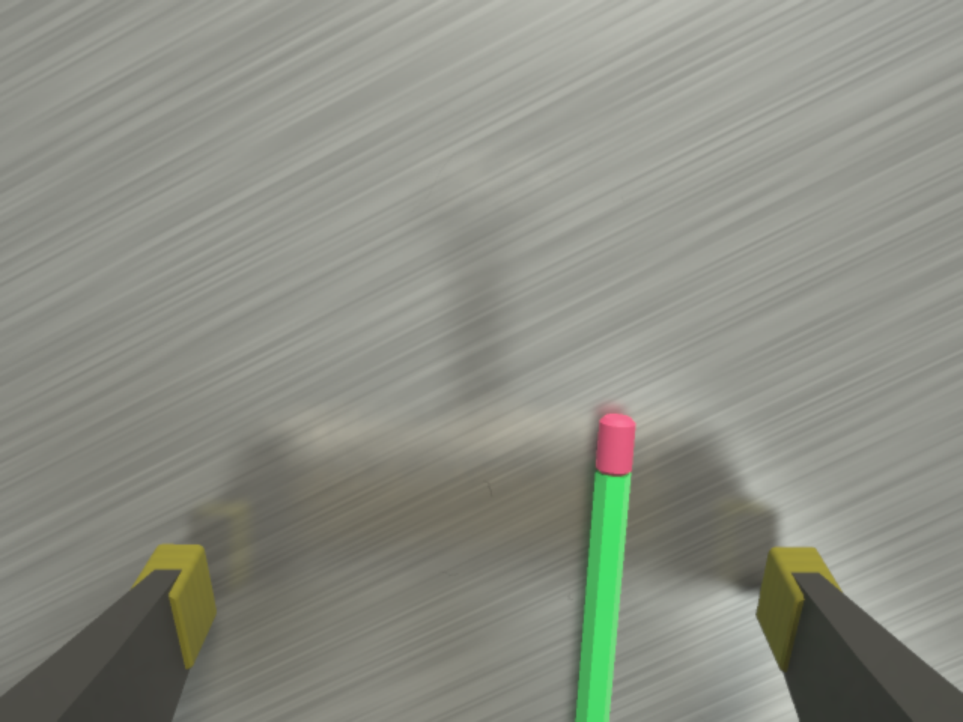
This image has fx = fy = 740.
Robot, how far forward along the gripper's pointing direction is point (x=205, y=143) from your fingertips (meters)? Estimated 0.026 meters.
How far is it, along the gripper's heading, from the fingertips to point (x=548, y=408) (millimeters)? Point (x=548, y=408): 15 millimeters.
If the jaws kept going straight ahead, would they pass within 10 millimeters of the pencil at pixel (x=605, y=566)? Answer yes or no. no
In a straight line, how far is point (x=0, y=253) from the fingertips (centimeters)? About 11.3 centimeters from point (x=0, y=253).
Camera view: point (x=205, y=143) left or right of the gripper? Going by the photo, left.
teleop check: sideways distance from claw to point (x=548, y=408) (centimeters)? Best guess: 1.2 centimeters right.
